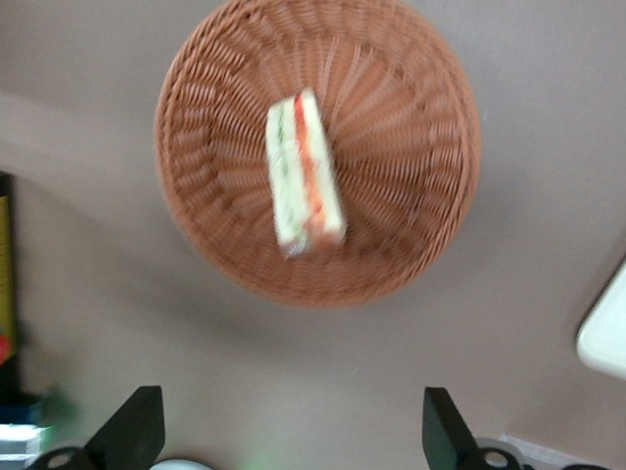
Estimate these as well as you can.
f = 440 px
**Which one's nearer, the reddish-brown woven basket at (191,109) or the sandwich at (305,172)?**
the sandwich

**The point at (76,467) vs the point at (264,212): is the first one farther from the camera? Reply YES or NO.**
NO

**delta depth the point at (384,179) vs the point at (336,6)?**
7.2 cm

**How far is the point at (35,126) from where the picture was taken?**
49.2 cm

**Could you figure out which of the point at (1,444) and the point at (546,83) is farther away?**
the point at (1,444)

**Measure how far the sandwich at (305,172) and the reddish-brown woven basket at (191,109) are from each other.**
13.9 cm

